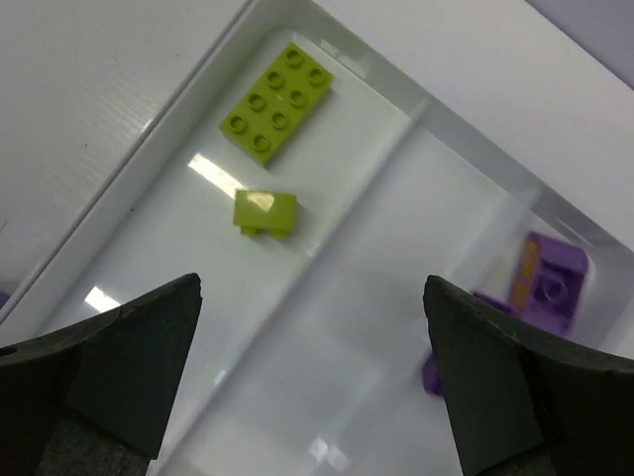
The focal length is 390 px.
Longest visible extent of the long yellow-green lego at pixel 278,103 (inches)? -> About 2.5 in
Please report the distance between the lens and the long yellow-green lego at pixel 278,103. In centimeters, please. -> About 21.7 cm
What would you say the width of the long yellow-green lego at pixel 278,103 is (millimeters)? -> About 34 mm
